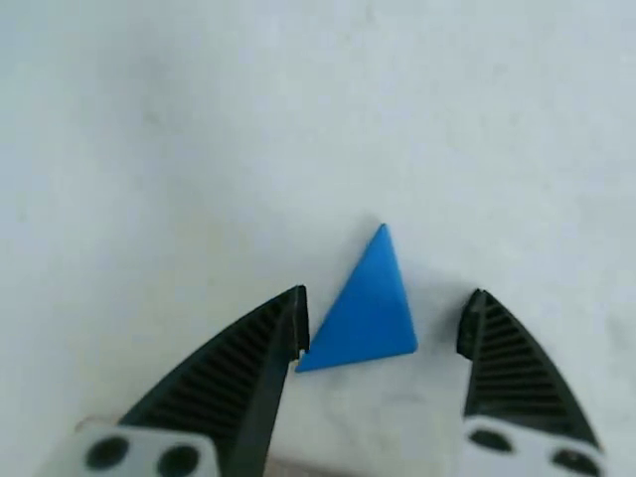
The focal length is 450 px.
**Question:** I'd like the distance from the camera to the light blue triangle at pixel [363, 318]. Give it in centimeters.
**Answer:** approximately 13.5 centimeters

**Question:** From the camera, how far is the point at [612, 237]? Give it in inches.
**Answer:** approximately 4.9 inches

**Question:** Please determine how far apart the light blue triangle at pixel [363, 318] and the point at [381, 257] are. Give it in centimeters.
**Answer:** approximately 1.9 centimeters

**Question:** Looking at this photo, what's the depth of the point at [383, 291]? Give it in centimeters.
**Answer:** approximately 13.4 centimeters

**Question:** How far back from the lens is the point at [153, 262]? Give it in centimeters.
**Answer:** approximately 15.7 centimeters

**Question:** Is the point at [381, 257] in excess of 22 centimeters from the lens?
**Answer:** nope

